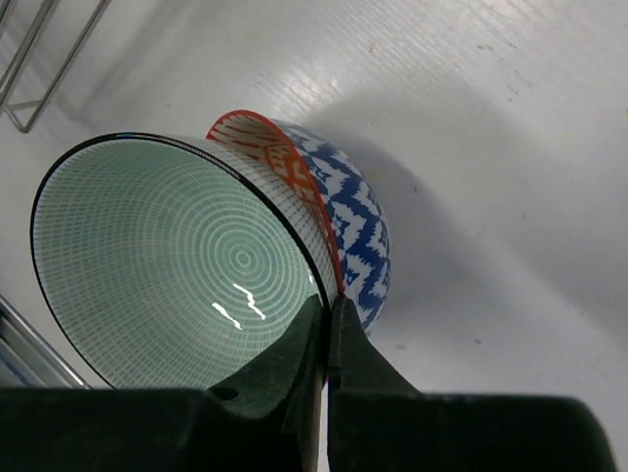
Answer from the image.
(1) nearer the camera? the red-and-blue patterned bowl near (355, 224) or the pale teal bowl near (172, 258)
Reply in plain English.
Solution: Closer: the red-and-blue patterned bowl
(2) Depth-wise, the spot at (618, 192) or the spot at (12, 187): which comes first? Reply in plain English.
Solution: The spot at (618, 192) sits closer.
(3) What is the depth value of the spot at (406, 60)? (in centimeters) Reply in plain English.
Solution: Somewhere near 19.8 cm.
